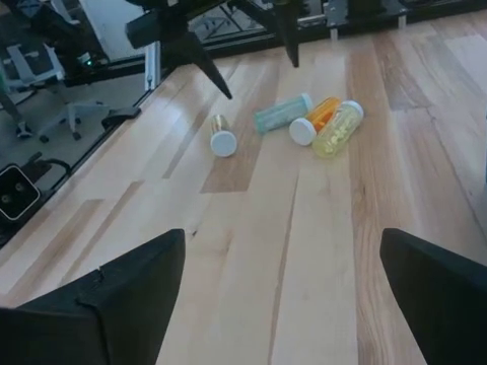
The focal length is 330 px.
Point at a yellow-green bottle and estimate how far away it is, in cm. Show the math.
Position in the image: (331, 138)
Opposite edges: (318, 156), (358, 103)
Size in the image = √((358 - 318)² + (156 - 103)²) = 66 px
Real size ≈ 6.6 cm
Distance from the camera = focal length × real size / size in the image = 330 × 6.6 / 66 = 33.0 cm
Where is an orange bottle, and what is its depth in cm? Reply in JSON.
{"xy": [306, 126], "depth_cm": 30.9}
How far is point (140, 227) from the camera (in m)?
0.287
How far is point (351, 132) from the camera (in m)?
0.316
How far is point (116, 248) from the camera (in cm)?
27.3
